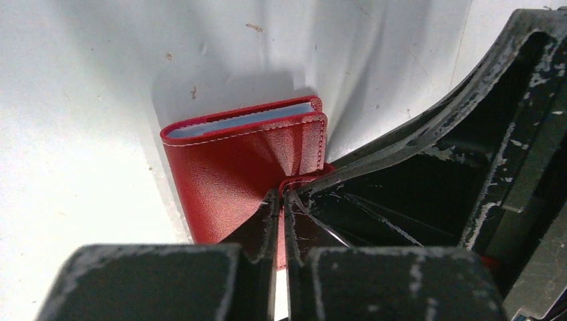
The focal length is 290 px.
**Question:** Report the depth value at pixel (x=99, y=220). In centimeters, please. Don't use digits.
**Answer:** Fourteen centimetres

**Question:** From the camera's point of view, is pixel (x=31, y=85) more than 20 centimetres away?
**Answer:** No

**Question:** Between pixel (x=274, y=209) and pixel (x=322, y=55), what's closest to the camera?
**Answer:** Pixel (x=274, y=209)

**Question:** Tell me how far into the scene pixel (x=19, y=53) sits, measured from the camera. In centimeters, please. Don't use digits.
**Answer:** Ten centimetres

